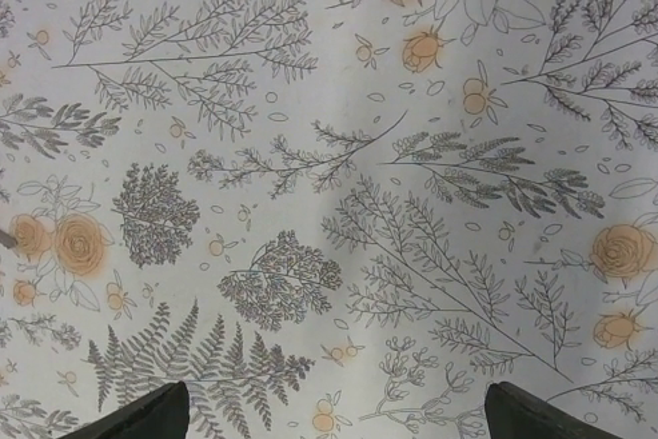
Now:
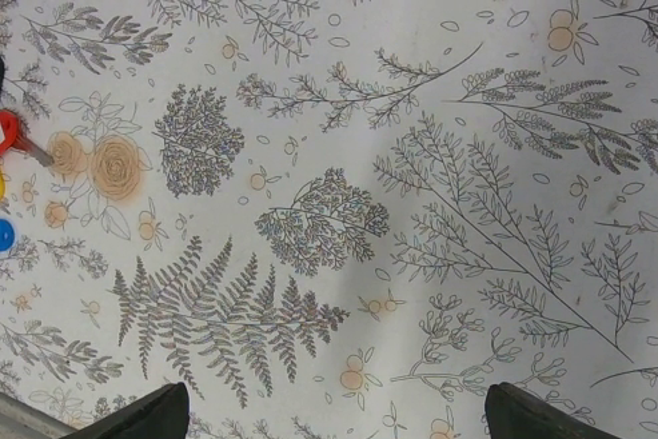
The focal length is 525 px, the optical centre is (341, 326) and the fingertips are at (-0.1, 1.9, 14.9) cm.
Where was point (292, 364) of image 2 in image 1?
[267, 414]
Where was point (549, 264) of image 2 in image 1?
[489, 302]
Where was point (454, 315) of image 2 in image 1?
[410, 355]
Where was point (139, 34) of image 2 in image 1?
[89, 119]
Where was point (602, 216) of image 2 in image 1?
[530, 256]
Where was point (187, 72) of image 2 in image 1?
[139, 152]
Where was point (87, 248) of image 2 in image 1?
[58, 322]
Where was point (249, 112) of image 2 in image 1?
[201, 185]
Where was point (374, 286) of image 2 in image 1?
[334, 335]
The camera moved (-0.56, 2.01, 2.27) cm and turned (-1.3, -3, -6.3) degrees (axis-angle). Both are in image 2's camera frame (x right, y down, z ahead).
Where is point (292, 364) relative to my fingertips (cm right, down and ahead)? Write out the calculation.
Match in image 1: (267, 414)
Lens distortion: small
Corrected for the turn = (267, 414) rotated by (1.3, 3, 6.3) degrees = (287, 394)
Parallax in y = 394 - 364 = 30 px
Pixels from centre = 394 - 326 = 68 px
Depth = (focal length * move down - pixels from centre * move ahead) / parallax = (525 * 2.01 - 68 * 2.27) / 30 = (1055.25 - 154.36) / 30 = 900.89 / 30 = 30.0 cm
Right of the camera = (x - centre x) * depth / focal length = (292 - 341) * 30.0 / 525 = -2.8 cm
Down from the camera = (y - centre y) * depth / focal length = (364 - 326) * 30.0 / 525 = 2.2 cm
Offset = (right, down, depth) - fingertips = (-2.8, 2.2, 30.0) - (-0.1, 1.9, 14.9) = (-2.7, 0.3, 15.1) cm
Is that point where the fingertips would close? no
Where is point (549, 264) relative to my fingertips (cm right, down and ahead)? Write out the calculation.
Match in image 1: (489, 302)
Lens distortion: small
Corrected for the turn = (489, 302) rotated by (1.3, 3, 6.3) degrees = (522, 308)
Parallax in y = 308 - 264 = 44 px
Pixels from centre = 308 - 326 = -18 px
Depth = (focal length * move down - pixels from centre * move ahead) / parallax = (525 * 2.01 - (-18) * 2.27) / 44 = (1055.25 - (-40.86)) / 44 = 1096.11 / 44 = 24.9 cm
Right of the camera = (x - centre x) * depth / focal length = (549 - 341) * 24.9 / 525 = 9.9 cm
Down from the camera = (y - centre y) * depth / focal length = (264 - 326) * 24.9 / 525 = -2.9 cm
Offset = (right, down, depth) - fingertips = (9.9, -2.9, 24.9) - (-0.1, 1.9, 14.9) = (10.0, -4.8, 10.0) cm
Is that point where the fingertips would close? no
